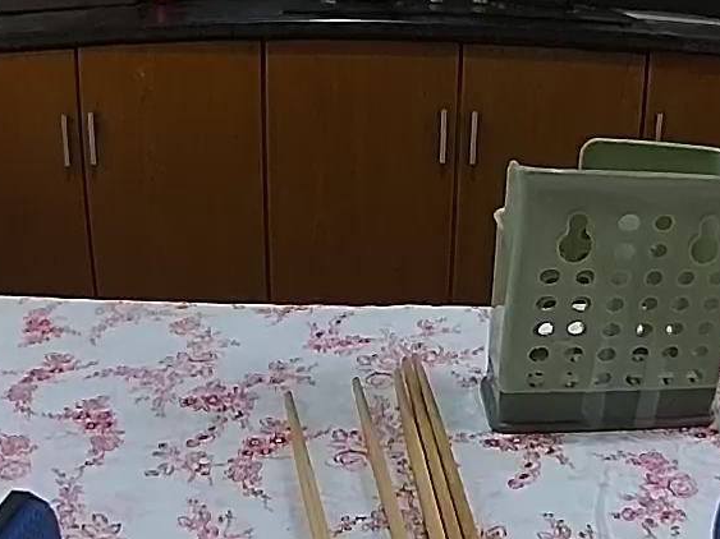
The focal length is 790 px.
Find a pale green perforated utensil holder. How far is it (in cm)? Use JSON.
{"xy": [615, 286], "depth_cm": 37.4}
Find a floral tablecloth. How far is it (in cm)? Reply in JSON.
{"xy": [7, 460], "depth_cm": 35.5}
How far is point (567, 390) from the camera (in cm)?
39.8
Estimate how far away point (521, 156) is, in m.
1.538
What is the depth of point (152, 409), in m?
0.409
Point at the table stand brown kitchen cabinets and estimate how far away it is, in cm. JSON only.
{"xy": [163, 166], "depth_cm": 151.8}
